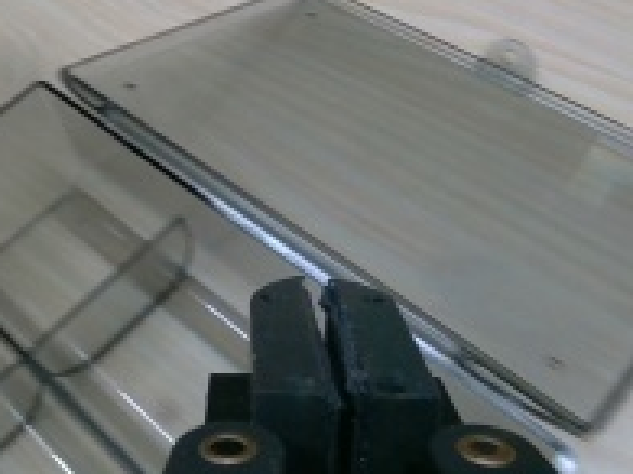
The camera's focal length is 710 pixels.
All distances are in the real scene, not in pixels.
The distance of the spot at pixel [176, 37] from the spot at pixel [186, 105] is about 4.1 cm.
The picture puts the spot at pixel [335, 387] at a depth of 8.0 cm.
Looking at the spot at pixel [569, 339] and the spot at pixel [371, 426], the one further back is the spot at pixel [569, 339].
